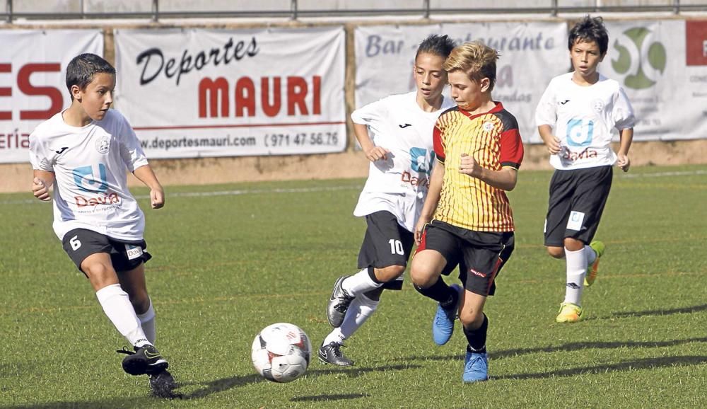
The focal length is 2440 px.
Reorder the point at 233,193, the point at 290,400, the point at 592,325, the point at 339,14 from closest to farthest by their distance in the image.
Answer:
the point at 290,400, the point at 592,325, the point at 233,193, the point at 339,14

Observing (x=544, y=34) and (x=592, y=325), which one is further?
(x=544, y=34)

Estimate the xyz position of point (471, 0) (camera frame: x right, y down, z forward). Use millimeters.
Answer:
(2148, -3722, 44437)

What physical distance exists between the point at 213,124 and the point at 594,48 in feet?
71.5

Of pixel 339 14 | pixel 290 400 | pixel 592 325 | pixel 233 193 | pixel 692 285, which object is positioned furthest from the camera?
pixel 339 14

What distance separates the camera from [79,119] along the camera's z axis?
1209 centimetres

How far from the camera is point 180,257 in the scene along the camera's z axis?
2289 cm

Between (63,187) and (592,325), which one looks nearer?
(63,187)

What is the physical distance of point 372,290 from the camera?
13.3 meters

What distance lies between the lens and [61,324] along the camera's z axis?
53.0ft

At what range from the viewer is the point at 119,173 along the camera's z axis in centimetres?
1227

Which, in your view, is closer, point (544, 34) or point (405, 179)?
point (405, 179)

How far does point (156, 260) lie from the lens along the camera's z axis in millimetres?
22516

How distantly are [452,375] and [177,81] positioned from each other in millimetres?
25329

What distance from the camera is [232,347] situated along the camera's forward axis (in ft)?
47.1

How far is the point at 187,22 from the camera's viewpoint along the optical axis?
38.7 m

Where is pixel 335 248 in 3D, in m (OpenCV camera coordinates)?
(-0.18, 0.43, 23.70)

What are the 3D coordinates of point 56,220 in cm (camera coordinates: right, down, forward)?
(-149, 8, 1227)

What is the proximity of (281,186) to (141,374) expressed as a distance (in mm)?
24908

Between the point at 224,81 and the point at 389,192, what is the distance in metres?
24.7

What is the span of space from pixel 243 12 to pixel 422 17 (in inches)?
143

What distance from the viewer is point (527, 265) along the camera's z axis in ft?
69.7

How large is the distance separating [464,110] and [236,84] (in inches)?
1015
